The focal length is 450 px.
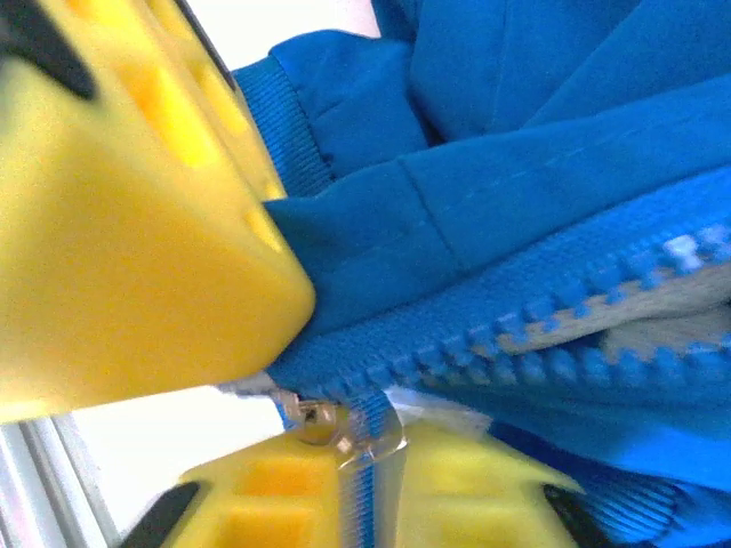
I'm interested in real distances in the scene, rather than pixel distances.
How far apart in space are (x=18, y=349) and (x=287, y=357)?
3.3 centimetres

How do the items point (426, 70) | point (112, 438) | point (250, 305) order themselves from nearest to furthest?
point (250, 305)
point (426, 70)
point (112, 438)

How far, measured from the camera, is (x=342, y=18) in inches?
8.27

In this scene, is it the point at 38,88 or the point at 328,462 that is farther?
the point at 328,462

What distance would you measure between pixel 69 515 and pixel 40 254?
22.3 centimetres

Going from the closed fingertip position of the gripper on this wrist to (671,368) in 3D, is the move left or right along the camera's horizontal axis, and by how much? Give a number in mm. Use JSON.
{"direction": "right", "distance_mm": 39}

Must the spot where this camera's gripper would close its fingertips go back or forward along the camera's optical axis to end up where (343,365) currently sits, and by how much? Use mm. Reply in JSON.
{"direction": "back", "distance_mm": 35}

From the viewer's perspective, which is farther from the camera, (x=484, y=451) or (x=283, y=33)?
(x=283, y=33)

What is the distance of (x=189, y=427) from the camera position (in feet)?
0.591

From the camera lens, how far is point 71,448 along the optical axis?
0.200 meters

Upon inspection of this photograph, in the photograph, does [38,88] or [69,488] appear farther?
[69,488]

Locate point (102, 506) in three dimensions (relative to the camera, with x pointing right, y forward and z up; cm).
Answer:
(-10.9, 18.5, -9.7)

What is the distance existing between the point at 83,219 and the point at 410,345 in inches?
1.55

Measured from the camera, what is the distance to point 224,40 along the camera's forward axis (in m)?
0.234

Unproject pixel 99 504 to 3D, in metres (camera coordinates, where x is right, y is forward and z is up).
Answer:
(-0.110, 0.186, -0.096)

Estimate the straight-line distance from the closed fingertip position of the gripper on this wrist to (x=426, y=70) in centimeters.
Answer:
11.5

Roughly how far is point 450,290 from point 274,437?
4.4 centimetres

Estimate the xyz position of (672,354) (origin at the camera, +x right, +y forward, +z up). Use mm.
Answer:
(41, 59, -11)

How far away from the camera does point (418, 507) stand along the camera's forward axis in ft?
0.192

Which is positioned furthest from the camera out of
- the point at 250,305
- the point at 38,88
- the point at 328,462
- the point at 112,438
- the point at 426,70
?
the point at 112,438

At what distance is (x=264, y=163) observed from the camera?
6.8cm

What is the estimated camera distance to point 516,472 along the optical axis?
0.219 ft

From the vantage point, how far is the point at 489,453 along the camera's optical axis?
72 millimetres

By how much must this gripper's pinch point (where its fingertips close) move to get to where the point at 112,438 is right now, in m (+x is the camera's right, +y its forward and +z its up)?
(-0.110, 0.098, -0.038)

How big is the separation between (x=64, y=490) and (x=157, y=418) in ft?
0.189

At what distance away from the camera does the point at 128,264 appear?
32 millimetres
